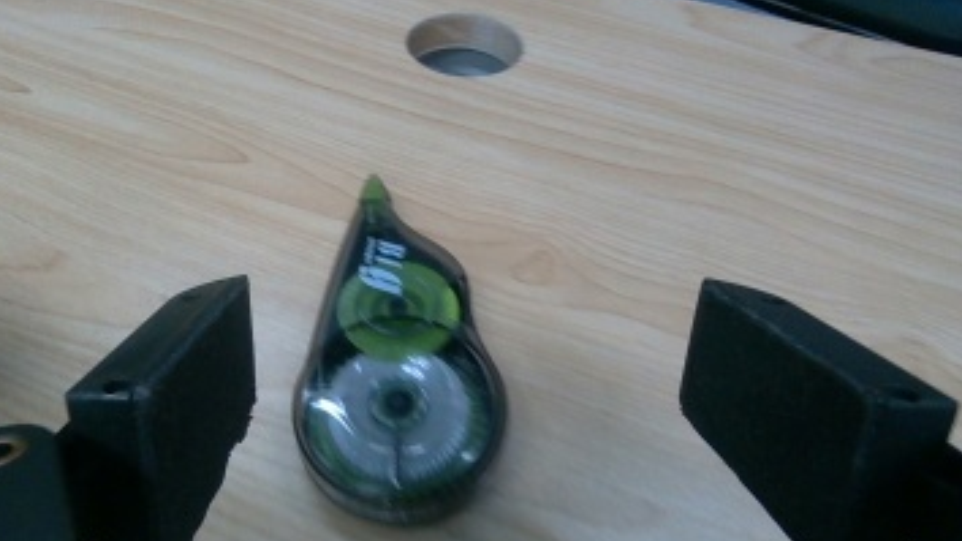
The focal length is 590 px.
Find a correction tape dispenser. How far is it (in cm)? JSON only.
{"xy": [400, 400], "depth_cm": 13.5}
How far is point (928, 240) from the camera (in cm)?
18.8
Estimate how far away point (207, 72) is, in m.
0.236
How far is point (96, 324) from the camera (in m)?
0.162
